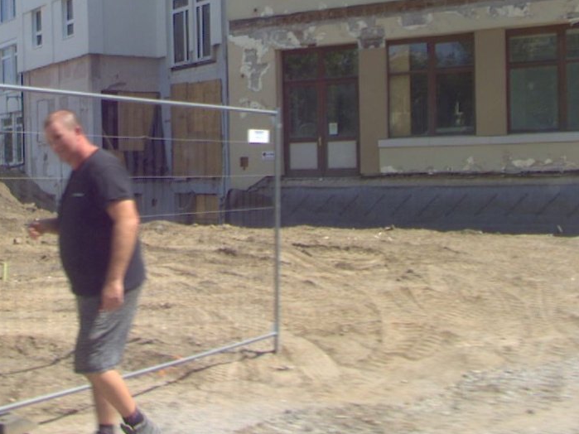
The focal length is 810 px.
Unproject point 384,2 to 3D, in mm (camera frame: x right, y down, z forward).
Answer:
(2416, -5495, 22325)

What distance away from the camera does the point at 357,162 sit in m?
23.2

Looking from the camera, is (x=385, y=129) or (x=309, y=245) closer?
(x=309, y=245)

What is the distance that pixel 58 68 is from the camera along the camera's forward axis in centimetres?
3565

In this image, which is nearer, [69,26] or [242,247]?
[242,247]

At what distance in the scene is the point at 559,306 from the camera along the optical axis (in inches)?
385

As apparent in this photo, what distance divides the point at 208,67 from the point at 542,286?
24458mm

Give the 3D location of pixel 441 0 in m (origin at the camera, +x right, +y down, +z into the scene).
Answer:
(3.78, -5.40, 22.04)

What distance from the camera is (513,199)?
71.3ft

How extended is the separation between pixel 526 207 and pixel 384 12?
6.03 meters

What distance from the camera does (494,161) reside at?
858 inches

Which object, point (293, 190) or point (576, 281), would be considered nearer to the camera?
point (576, 281)

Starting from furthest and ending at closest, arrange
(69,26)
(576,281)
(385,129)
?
(69,26) > (385,129) > (576,281)

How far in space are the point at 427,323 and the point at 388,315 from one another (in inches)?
19.8

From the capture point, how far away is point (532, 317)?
9.16 metres

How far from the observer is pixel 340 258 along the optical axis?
527 inches

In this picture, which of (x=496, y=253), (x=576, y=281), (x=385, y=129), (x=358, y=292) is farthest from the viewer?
(x=385, y=129)

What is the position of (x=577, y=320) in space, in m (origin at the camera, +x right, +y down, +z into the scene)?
(2.77, 0.98, 8.93)

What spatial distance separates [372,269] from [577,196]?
1052 cm

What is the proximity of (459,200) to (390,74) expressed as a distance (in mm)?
3676

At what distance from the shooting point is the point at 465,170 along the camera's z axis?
867 inches

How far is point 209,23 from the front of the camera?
3747 cm

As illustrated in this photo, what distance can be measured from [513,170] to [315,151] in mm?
5108
